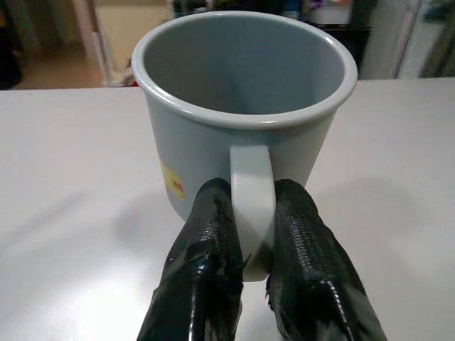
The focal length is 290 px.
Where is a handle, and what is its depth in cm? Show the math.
Pixel: (252, 175)
Edge pixels: (249, 146), (259, 280)
Size in pixels = √((259 - 249)² + (280 - 146)²) = 134 px
True size ≈ 4.0 cm
Distance from the camera = focal length × true size / size in pixels = 290 × 4.0 / 134 = 8.7 cm
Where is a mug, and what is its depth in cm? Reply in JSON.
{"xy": [245, 89], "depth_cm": 16.2}
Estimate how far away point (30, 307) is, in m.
0.205
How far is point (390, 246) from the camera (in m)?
0.252
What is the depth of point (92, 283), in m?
0.219
